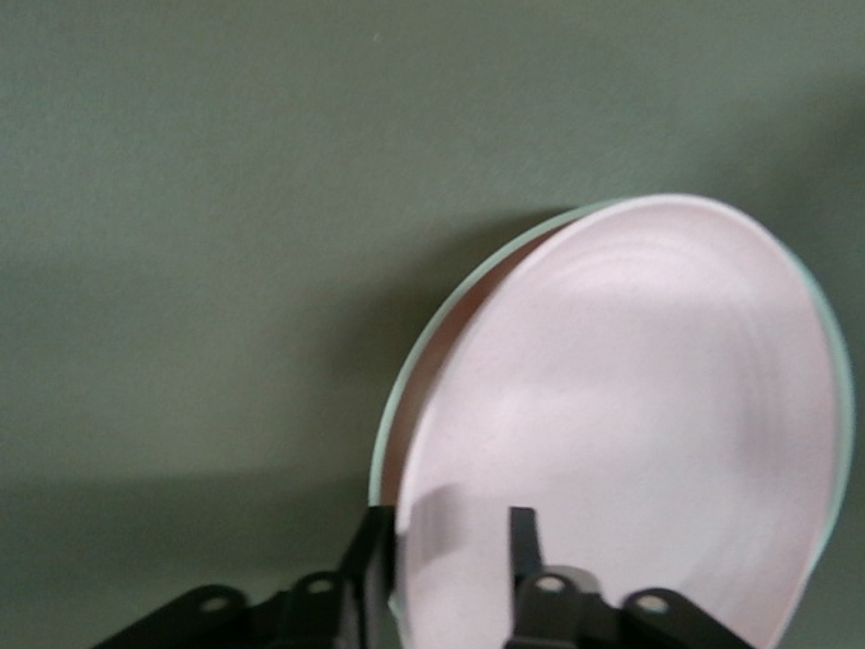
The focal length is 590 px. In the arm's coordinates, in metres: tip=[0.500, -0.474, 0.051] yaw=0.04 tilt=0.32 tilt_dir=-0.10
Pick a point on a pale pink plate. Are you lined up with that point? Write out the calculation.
Pale pink plate: at (633, 427)
Spot straight below the gripper: (434, 532)
Offset right in the image ≈ 0.077 m
Offset up in the image ≈ 0.024 m
Image right, in the arm's axes = (cos(yaw), sin(yaw)) = (cos(0.04), sin(0.04)) = (0.999, 0.040)
Image up, in the arm's axes = (-sin(yaw), cos(yaw)) = (-0.040, 0.999)
Move = offset right × image right + offset up × image up = 0.077 × (0.999, 0.040) + 0.024 × (-0.040, 0.999) = (0.076, 0.027) m
Target = tip + move = (0.500, -0.474) + (0.076, 0.027) = (0.576, -0.447) m
Length of the move = √(0.076² + 0.027²) = 0.081 m
Lined up (within 0.02 m)? 0.081 ≥ 0.02, so no
